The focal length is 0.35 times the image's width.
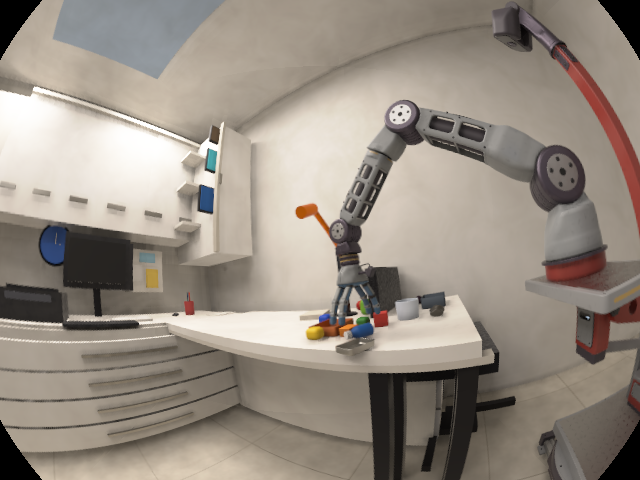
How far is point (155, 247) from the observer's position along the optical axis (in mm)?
1934

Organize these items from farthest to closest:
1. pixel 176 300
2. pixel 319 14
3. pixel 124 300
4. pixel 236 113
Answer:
pixel 236 113 → pixel 176 300 → pixel 124 300 → pixel 319 14

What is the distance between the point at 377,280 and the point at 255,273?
55.84 inches

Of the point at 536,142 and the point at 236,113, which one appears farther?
the point at 236,113

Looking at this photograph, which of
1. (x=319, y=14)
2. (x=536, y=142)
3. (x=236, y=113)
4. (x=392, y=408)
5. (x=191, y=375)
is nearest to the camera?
(x=536, y=142)

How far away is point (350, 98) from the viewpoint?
1698 mm

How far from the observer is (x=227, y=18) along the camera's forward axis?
104.9cm

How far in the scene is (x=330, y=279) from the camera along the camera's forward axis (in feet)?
5.293

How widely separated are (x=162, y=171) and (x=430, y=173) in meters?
2.367

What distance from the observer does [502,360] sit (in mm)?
905

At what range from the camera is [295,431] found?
983 mm

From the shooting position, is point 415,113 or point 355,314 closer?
point 415,113

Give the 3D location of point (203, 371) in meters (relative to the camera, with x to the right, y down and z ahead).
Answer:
(-0.746, 0.842, 1.105)

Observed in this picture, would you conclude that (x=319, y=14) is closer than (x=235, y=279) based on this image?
Yes

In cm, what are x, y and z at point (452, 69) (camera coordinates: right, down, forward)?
(110.2, -141.8, 121.5)

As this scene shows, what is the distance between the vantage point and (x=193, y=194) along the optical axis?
201.5 centimetres

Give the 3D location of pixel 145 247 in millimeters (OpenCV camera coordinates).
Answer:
(-1841, 79, 1828)

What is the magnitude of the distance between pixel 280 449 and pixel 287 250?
4.867ft

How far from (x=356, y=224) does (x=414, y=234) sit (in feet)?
2.787

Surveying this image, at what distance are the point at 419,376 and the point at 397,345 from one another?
17.99 inches

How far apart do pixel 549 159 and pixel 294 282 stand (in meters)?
1.746

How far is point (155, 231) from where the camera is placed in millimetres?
1629

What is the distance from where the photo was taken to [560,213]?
0.233 meters
